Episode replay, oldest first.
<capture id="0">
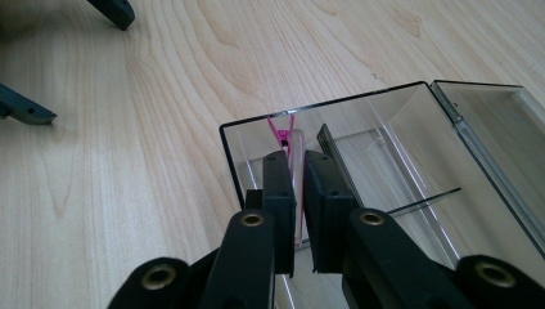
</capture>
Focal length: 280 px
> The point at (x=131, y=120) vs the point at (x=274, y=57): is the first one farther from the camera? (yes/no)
no
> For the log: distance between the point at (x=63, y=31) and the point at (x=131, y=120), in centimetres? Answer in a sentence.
The estimated distance from the point at (x=131, y=120) to the point at (x=63, y=31) is 10.3 centimetres.
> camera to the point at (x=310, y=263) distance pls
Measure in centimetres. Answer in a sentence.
Relative to the camera, the point at (x=310, y=263) sits at a depth of 15.5 centimetres.
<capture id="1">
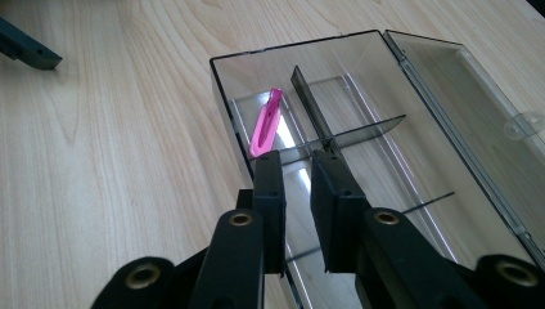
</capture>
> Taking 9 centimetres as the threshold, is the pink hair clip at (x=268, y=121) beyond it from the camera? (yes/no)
yes
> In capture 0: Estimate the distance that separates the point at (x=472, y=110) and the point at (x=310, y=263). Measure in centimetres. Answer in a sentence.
Measured point to point, the point at (x=472, y=110) and the point at (x=310, y=263) are 17.1 centimetres apart.
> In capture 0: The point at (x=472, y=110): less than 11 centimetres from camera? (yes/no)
no
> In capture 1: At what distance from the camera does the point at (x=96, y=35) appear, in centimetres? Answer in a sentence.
The range from the camera to the point at (x=96, y=35) is 21.8 centimetres.
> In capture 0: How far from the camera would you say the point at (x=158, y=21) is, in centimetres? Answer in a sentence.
The point at (x=158, y=21) sits 22.8 centimetres from the camera.
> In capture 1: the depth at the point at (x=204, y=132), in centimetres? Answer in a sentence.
The point at (x=204, y=132) appears at a camera distance of 19.6 centimetres.
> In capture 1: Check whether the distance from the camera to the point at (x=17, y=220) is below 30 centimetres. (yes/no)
yes
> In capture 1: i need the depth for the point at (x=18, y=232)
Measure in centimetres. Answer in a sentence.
The distance between the camera and the point at (x=18, y=232) comes out to 15.4 centimetres.
